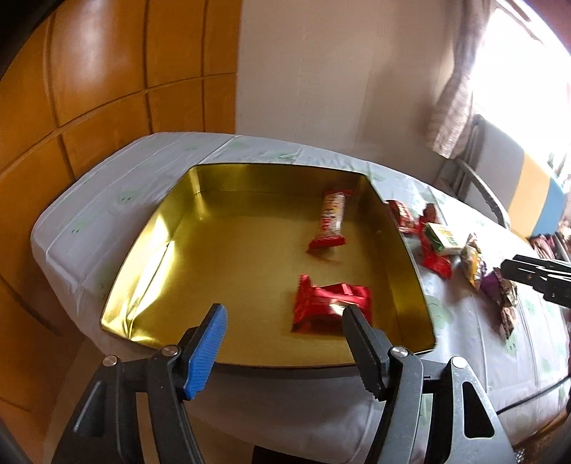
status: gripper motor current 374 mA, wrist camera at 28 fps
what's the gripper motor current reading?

374 mA

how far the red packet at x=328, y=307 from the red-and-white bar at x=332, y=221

Looks like 4.5 inches.

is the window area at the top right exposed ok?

No, it's blown out to white by the bright daylight.

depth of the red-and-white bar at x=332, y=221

Around 10.3 inches.

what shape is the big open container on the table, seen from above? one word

Rectangular

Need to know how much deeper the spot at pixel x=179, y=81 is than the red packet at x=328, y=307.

Just about 18.7 inches.

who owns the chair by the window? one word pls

Unknown

